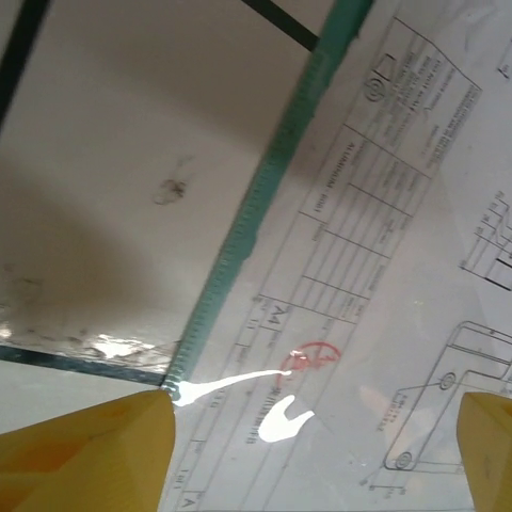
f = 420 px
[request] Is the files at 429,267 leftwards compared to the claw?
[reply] No
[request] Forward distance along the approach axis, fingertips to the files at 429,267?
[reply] Around 6.3cm forward.
